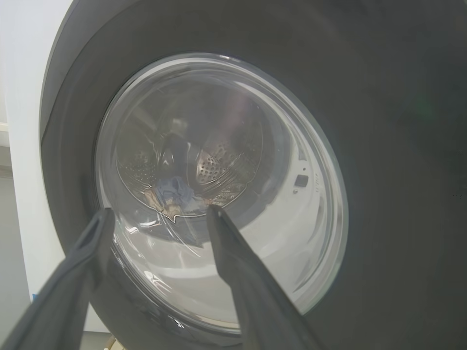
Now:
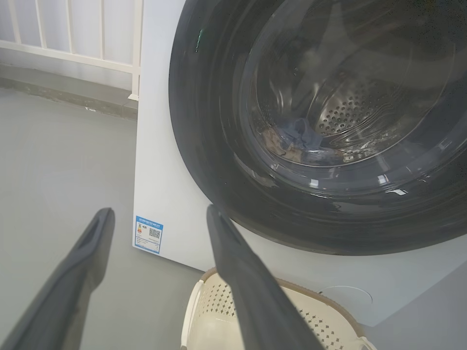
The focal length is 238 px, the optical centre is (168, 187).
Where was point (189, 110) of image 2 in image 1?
[61, 186]
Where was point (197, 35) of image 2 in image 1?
[55, 126]
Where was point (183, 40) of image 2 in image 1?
[43, 129]
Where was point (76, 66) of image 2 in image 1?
out of view
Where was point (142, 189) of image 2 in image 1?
[33, 263]
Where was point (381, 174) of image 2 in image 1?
[232, 214]
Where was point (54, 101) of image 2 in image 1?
out of view
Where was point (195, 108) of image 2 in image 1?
[66, 184]
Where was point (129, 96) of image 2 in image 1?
hidden
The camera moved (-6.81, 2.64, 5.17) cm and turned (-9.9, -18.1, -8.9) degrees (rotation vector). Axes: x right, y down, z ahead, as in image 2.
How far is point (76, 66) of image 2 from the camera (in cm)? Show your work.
Same point in image 1: out of view, so can't triangulate
Depth ~ 132.7 cm
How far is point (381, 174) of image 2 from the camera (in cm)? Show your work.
Same point in image 1: (232, 214)
Lens distortion: too large to triangulate
Depth ~ 35.3 cm
